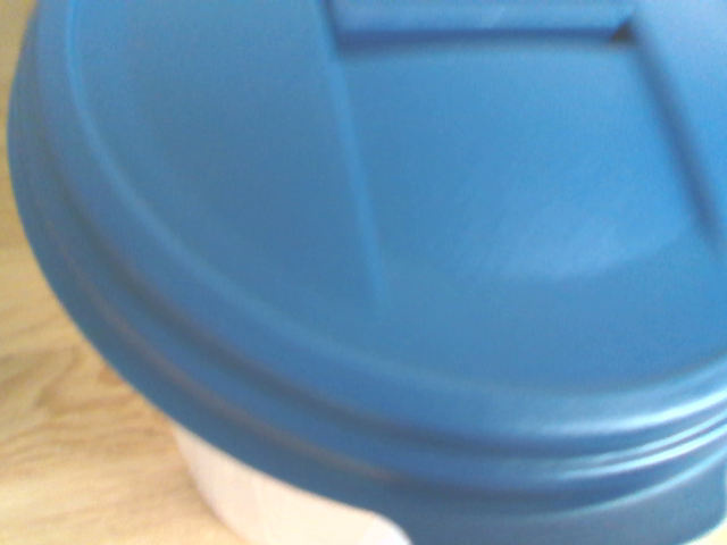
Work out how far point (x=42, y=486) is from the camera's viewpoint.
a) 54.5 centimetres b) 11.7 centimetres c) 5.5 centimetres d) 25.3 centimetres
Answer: d
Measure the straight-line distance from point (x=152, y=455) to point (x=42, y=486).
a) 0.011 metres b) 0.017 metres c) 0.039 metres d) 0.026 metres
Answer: c
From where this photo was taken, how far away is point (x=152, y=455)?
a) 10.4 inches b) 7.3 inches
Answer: a
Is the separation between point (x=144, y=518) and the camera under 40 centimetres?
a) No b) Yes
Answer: b
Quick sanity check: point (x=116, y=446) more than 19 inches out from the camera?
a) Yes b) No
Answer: b
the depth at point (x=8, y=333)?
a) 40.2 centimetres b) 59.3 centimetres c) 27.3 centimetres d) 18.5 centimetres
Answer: c
